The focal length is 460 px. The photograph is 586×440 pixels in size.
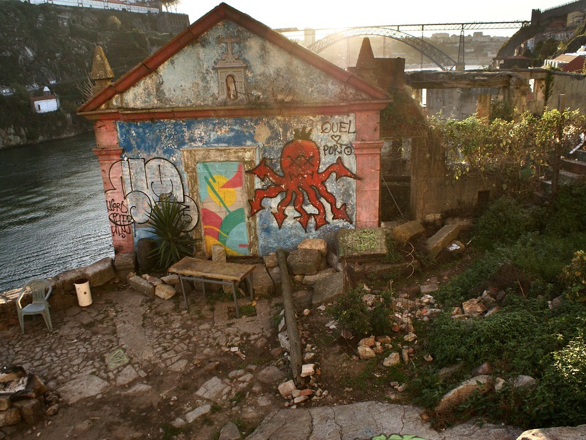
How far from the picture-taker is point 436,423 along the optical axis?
4804 millimetres

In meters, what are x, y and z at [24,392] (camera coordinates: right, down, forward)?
(-3.53, 2.26, 5.91)

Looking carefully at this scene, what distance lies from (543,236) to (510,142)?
2.23 metres

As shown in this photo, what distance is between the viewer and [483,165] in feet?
33.3

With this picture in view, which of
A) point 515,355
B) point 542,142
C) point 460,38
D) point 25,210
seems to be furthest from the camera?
point 460,38

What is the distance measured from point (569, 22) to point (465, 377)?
42788 mm

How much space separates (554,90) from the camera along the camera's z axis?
60.5 feet

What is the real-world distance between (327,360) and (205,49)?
627 cm

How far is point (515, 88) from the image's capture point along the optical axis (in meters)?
14.4

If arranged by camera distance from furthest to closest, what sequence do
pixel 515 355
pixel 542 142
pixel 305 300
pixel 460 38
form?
1. pixel 460 38
2. pixel 542 142
3. pixel 305 300
4. pixel 515 355

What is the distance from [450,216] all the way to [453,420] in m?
6.41

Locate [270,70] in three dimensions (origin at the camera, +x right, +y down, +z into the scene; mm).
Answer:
(-444, -2928, 8960)

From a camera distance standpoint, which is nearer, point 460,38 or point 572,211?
point 572,211

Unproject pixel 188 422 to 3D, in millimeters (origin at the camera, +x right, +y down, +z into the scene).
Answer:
(-1311, 2530, 5678)

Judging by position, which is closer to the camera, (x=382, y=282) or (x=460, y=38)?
(x=382, y=282)

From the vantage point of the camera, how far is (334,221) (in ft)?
31.8

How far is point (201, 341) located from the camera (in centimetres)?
745

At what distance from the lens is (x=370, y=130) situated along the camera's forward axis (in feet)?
29.9

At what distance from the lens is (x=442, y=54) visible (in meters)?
36.1

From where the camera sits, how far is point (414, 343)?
6.48m

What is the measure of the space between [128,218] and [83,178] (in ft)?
92.9

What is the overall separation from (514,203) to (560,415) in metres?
6.15
